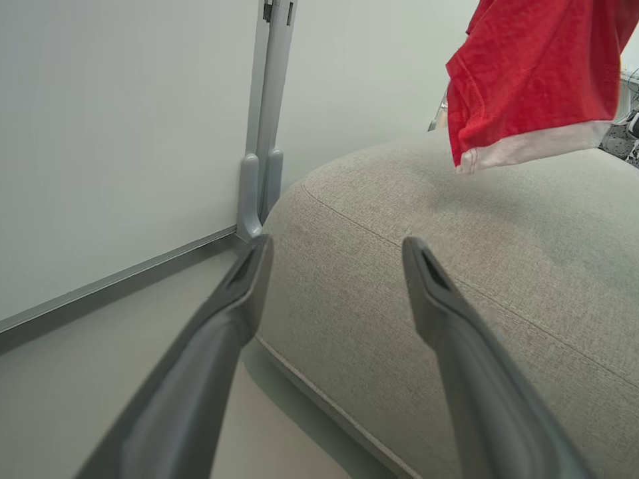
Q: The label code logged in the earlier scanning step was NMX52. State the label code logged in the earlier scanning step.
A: NMX52
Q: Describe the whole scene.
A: Two dark grey gripper fingers reach toward a large, rounded, light grey upholstered piece. A red cloth with a white edge hangs above it, and pale panels with grey metal uprights stand behind.
Q: the depth at the point at [264, 134]?
A: Maybe 63.5 centimeters.
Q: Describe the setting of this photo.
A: It is an indoor space with a smooth grey floor and pale panels.
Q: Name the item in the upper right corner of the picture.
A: It is a piece of red fabric with a white band along its lower edge.
